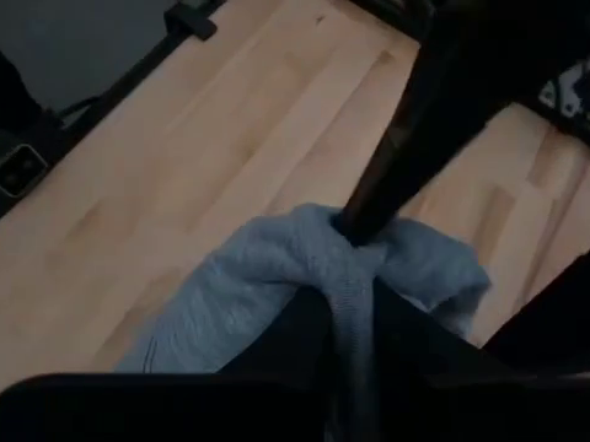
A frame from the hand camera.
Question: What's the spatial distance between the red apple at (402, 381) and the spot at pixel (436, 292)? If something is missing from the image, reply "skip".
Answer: skip

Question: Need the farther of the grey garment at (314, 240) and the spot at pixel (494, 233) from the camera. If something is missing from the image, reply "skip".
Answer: the spot at pixel (494, 233)

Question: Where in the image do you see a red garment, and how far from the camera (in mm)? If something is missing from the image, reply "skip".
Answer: skip

